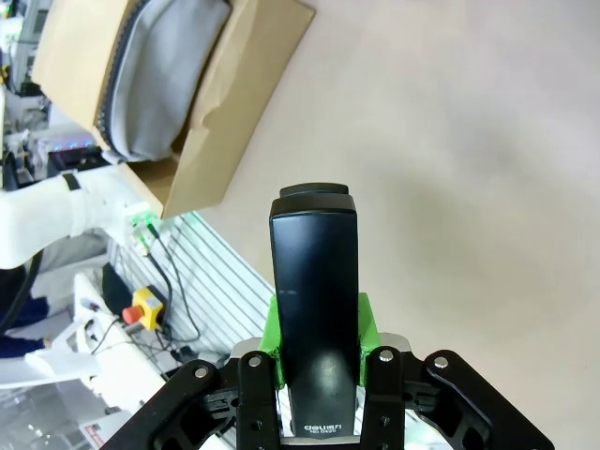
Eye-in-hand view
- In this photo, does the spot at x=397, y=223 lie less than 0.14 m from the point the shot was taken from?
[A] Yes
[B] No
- B
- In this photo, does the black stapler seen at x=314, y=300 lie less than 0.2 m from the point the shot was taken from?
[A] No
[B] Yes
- B
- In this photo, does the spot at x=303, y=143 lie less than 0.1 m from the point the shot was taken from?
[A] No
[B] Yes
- A
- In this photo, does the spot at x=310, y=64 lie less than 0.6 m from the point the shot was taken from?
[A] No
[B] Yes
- B
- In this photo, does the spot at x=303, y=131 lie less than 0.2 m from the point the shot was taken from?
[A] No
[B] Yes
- A
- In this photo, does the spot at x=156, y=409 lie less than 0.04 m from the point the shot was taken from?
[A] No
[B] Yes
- A
